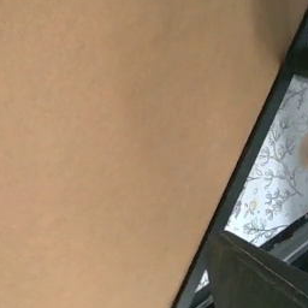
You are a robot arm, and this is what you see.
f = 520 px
1. Which one is deeper in the image, the brown board at pixel (x=34, y=95) or the surface at (x=114, y=279)?
a: the surface at (x=114, y=279) b: the brown board at pixel (x=34, y=95)
a
2. For this image, is the surface at (x=110, y=123) less than 0.2 meters away from the camera?
a: Yes b: No
b
3. In this picture, how far from the camera is the surface at (x=304, y=148)?
a: 0.328 meters b: 0.536 meters
b
4. Range to the surface at (x=31, y=85)?
a: 0.307 meters b: 0.431 meters
a
5. The surface at (x=82, y=22) is it farther from camera than the surface at (x=159, y=164)?
a: No b: Yes
a
6. What's the depth of the surface at (x=23, y=274) in this frame?
a: 0.550 meters b: 0.110 meters c: 0.322 meters d: 0.188 meters
c
7. From the surface at (x=110, y=123), how far is the brown board at pixel (x=34, y=95)?
a: 0.063 meters b: 0.041 meters
a
